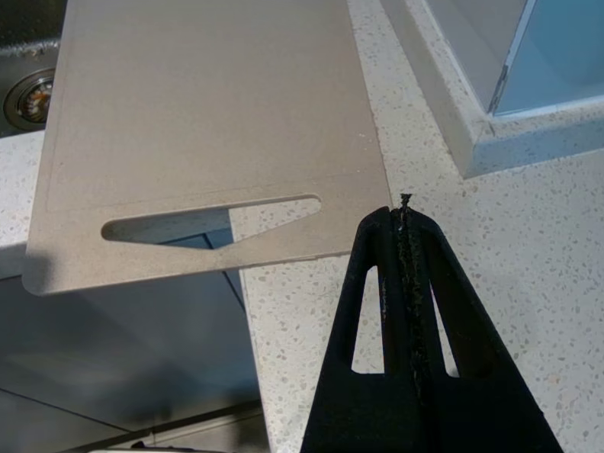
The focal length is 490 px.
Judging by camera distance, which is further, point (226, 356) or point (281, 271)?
point (226, 356)

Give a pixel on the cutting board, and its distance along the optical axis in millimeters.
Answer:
(204, 95), 392 millimeters

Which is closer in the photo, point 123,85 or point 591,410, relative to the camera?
point 591,410

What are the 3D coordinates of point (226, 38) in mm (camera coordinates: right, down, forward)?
(-61, -154, 416)

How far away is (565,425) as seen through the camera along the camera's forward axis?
9.92 inches

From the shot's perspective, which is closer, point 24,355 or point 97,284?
point 97,284

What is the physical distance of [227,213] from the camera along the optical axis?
1.148ft

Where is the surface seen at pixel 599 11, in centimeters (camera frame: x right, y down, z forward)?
(16.0, -11.6, 25.3)

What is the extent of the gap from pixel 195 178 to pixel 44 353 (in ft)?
1.03

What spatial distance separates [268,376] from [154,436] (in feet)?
2.84

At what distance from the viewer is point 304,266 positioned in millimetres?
318

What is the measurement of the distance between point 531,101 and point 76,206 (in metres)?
0.32

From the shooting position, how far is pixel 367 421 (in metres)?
0.07

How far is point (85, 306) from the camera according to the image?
0.46 m

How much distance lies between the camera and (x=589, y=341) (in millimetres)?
274

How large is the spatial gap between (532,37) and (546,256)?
13.3 cm

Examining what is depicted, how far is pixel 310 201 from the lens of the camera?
33.9 cm

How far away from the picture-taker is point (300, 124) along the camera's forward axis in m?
0.37
